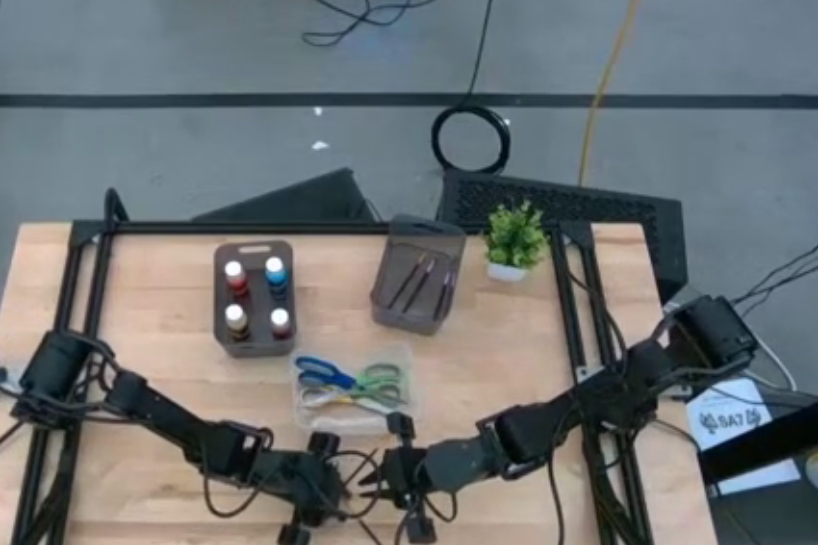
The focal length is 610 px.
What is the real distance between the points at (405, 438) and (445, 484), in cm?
9.0
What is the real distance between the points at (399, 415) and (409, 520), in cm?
14.2
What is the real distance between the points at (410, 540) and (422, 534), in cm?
1.6
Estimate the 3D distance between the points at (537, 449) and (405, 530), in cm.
19.5
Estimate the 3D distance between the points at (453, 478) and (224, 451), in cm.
30.4
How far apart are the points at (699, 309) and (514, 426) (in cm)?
24.7
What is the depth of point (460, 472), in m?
0.710
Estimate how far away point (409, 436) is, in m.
0.855
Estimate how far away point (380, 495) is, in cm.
82.8
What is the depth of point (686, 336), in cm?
70.2
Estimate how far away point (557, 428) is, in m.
0.737
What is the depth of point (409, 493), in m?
0.752
